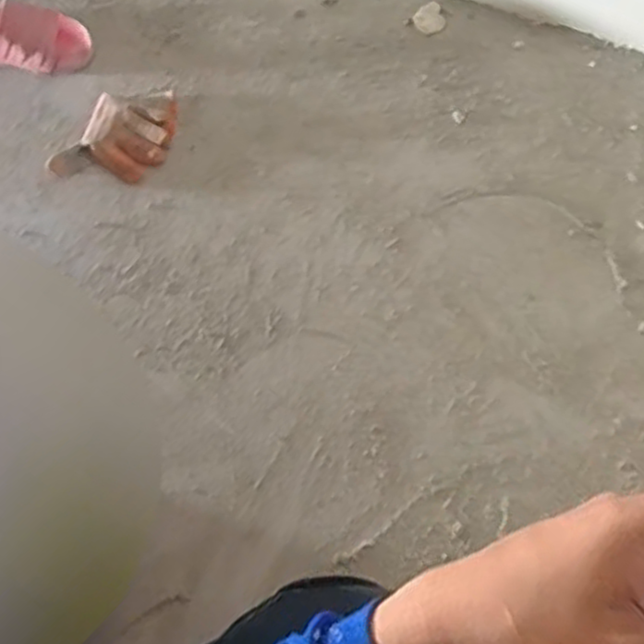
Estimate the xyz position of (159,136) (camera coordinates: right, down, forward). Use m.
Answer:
(-0.228, -0.260, 0.972)

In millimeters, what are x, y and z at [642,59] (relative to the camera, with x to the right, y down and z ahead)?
(473, -387, 1026)

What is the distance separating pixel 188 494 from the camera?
0.809m

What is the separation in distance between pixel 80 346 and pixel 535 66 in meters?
0.745

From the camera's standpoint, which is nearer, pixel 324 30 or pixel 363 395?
pixel 363 395

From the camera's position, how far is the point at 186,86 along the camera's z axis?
1.020m

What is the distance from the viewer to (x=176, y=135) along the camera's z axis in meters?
0.976

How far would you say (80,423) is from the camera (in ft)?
2.861

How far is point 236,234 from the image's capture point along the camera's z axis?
91.9 cm

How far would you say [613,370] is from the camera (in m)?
0.855

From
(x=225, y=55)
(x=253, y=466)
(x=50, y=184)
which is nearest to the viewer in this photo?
(x=253, y=466)

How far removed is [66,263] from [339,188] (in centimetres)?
36.7

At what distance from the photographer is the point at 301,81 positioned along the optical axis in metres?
1.029

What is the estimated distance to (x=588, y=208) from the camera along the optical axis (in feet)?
3.051

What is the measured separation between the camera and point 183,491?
811 millimetres

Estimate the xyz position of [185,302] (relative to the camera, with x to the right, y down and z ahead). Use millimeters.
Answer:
(-168, -26, 881)

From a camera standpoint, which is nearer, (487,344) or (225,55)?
(487,344)

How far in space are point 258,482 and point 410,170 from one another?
1.462 feet

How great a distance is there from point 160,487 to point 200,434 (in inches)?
2.69

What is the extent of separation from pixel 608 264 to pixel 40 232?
0.721 meters

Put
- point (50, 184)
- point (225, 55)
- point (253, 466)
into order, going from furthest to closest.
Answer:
1. point (225, 55)
2. point (50, 184)
3. point (253, 466)

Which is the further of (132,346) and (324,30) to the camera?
(324,30)

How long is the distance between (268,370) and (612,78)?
0.650 meters
